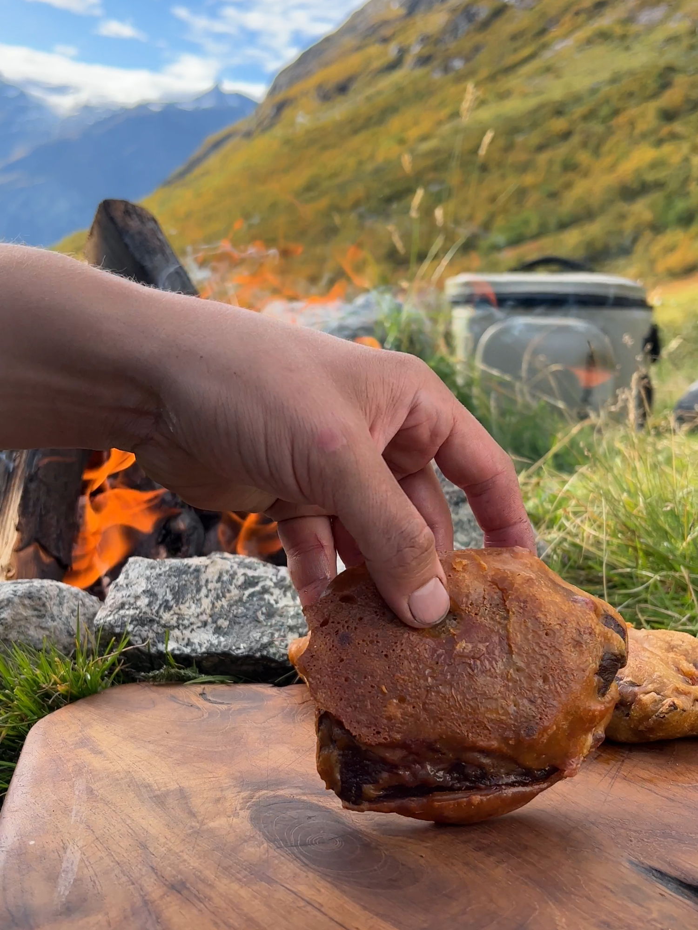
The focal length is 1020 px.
Operator: Which sits further from the lens, the steak patty or the gray rock at (x=206, y=614)?
Robot: gray rock
Operator: Tell me the distance between the camera and the crispy cheese crust at (x=460, y=688). In centimeters, please. Leave out the unit.
Robot: 37.3
Operator: Judging from the image, how far is the gray rock at (x=206, y=614) from the crispy cheese crust at (x=460, y=688) (centimeters)? Leave out the unit.
Robot: 24.0
Operator: In this picture, how far from the camera is pixel (x=177, y=621) (centimeters)? Leave out the unit.
Robot: 57.1
Operator: Where along the depth axis is pixel (x=490, y=690), counting from the camera (centimeters)? Leave out the unit.
Robot: 37.2
